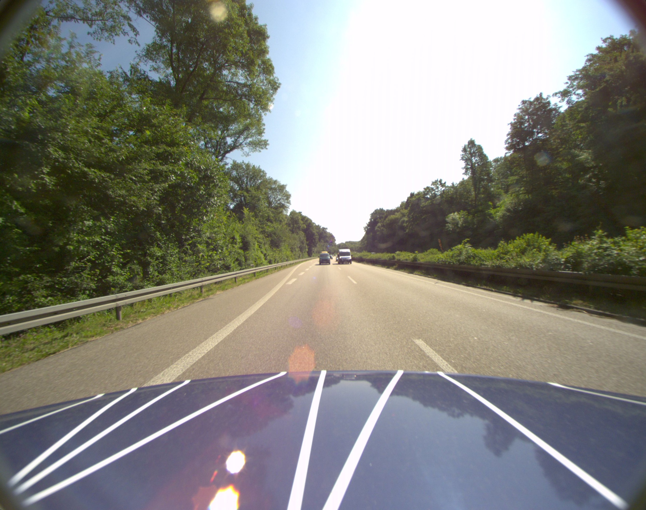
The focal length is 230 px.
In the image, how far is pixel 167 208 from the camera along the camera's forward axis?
507 inches

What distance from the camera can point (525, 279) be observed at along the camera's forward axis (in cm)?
759

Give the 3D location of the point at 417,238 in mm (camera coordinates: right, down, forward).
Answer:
(22413, -4499, 54359)

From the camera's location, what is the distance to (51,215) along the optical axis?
6474mm

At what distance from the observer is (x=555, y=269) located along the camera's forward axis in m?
6.83

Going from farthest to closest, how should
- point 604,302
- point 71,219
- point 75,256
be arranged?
point 71,219 > point 75,256 > point 604,302

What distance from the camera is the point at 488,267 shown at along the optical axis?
359 inches

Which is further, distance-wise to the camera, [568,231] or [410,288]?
[568,231]

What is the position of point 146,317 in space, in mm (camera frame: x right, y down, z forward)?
(-5003, 1695, 6383)

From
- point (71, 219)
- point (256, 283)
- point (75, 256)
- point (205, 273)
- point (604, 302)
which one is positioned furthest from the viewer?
point (256, 283)

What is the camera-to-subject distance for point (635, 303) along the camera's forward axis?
5295mm

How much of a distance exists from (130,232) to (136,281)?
193 centimetres

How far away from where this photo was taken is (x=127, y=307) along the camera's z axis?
5861 mm

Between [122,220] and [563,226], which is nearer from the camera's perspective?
[122,220]

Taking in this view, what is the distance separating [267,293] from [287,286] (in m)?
2.30

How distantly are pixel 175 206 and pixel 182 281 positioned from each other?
3856 millimetres

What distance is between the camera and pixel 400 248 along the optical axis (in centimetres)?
6984

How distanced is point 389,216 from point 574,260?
7133cm

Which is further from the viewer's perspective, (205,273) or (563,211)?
(563,211)

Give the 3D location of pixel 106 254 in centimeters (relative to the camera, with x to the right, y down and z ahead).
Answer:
(-695, -9, 723)

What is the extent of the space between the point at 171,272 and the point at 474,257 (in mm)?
14224

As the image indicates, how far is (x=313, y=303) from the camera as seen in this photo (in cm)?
785

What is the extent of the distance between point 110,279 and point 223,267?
732 centimetres
